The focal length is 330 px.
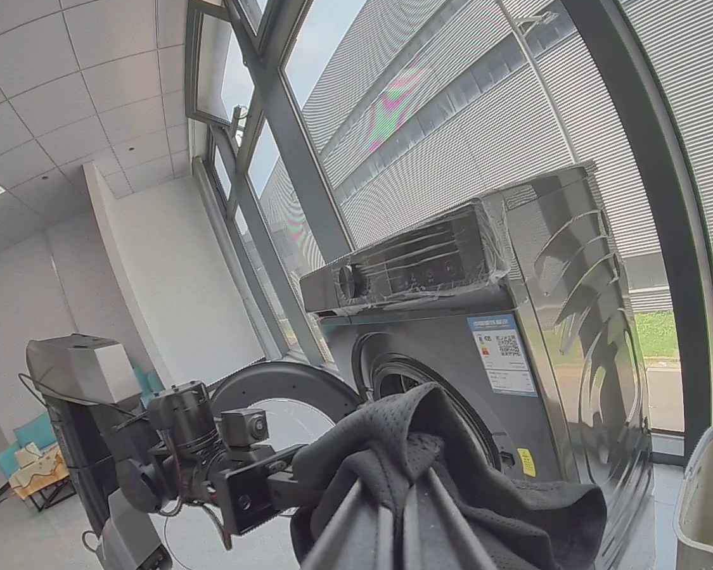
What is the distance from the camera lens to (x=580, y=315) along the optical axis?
0.390 meters

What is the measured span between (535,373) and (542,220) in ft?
0.627

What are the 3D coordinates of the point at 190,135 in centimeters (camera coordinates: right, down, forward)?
(-207.1, -181.3, 367.2)

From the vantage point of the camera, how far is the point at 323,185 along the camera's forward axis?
175.0 cm

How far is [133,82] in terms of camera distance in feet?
7.748

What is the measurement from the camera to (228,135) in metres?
3.151

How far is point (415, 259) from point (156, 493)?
401mm

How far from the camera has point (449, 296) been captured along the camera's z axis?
1.296 ft

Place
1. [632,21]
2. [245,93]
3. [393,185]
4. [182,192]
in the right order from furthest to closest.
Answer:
[182,192], [245,93], [393,185], [632,21]

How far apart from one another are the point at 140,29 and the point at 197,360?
3.745 meters

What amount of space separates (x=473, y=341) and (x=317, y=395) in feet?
1.539

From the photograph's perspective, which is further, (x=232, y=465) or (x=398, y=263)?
(x=398, y=263)

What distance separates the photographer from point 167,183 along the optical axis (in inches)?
173.07

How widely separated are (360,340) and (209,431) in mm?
388

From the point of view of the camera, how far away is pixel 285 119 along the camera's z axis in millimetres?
1709

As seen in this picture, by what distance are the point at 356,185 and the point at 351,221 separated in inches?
9.15

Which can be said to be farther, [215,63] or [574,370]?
[215,63]

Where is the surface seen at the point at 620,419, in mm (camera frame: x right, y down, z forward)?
(458, 241, 442)

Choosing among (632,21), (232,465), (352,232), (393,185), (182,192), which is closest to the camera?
(232,465)

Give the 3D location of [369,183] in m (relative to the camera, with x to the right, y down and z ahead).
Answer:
(0.050, -0.443, 1.409)

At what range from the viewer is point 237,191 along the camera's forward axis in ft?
10.564

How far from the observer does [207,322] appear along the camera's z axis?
436.2 centimetres
